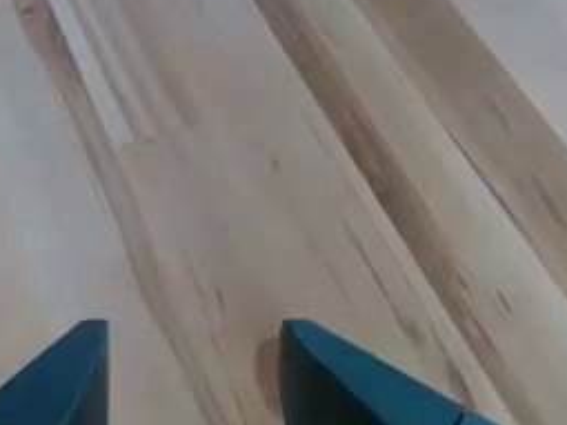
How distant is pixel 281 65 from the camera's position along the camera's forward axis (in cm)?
31.8

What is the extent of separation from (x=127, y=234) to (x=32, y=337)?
0.169ft

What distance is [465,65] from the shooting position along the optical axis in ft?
1.11

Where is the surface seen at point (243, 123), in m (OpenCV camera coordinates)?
(-0.017, -0.036, 0.297)

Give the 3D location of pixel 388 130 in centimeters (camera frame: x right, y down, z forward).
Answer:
(4.0, -3.3, 31.0)

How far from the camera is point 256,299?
25.7 centimetres

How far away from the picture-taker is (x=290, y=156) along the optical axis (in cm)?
29.3

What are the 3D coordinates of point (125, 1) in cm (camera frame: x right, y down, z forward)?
(-7.2, -9.5, 32.0)

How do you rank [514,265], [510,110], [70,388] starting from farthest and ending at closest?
[510,110], [514,265], [70,388]

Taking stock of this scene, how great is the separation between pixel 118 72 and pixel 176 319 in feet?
0.37

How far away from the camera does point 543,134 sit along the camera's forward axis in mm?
325

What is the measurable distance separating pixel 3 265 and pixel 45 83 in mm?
86

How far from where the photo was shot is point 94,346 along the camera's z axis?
9.3 centimetres

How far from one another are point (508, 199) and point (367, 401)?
23.8 centimetres

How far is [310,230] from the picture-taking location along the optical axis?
0.909 ft

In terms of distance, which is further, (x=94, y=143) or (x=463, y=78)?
(x=463, y=78)

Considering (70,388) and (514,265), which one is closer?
(70,388)

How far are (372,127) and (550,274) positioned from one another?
0.09 m

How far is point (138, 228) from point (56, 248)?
31 mm

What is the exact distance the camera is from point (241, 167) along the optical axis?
285mm

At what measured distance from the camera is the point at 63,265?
0.25 meters

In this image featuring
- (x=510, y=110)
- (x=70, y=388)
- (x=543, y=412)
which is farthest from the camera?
(x=510, y=110)

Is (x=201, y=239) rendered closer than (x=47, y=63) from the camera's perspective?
Yes
